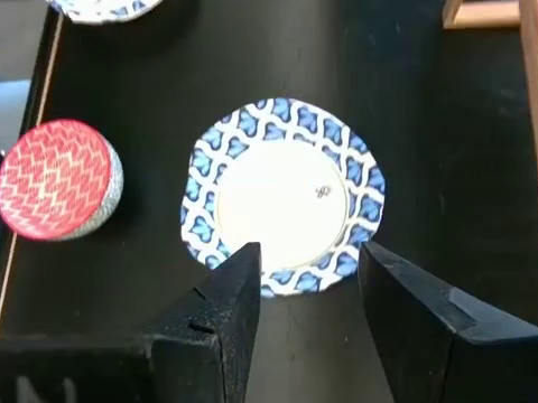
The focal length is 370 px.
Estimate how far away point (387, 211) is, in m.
0.353
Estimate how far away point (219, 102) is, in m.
0.407
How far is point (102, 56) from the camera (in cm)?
44.5
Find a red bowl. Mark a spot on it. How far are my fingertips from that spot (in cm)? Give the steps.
Where the fingertips would meet: at (320, 263), depth ~ 10.9 cm
Red bowl: at (55, 178), depth ~ 35.2 cm
Forward = object depth - fingertip depth = 35.2 - 10.9 = 24.3 cm
Right of the fingertips ~ -23.5 cm
Down from the fingertips ~ -4.0 cm
Distance = sqrt(forward**2 + right**2 + down**2) = sqrt(24.3**2 + (-23.5)**2 + (-4.0)**2) = 34.0 cm
